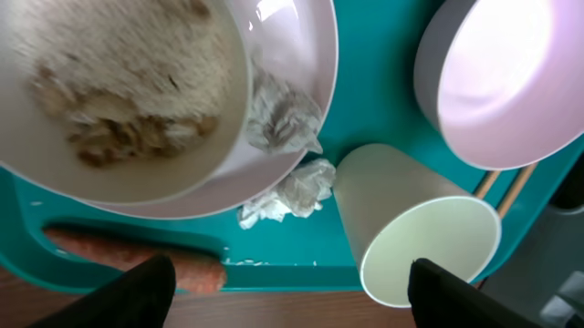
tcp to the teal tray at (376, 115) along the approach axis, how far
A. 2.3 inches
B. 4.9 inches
B

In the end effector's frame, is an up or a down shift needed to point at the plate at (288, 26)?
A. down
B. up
B

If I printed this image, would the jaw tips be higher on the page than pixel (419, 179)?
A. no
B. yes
A

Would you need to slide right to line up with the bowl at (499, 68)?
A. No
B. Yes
B

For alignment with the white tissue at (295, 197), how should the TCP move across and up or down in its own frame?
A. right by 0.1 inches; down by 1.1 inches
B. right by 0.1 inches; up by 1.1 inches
A

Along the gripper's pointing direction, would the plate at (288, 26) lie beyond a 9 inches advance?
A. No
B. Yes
A

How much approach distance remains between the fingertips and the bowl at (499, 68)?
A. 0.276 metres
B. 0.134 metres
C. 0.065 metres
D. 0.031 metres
B

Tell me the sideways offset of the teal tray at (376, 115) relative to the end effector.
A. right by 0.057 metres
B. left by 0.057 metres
A

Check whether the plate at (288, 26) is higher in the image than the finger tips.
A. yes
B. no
A

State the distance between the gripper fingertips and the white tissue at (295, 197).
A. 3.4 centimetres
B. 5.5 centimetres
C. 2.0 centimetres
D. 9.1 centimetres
D

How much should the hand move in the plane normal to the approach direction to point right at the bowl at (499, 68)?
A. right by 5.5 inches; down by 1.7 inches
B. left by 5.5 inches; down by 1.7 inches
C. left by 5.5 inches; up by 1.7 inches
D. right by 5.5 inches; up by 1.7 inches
D

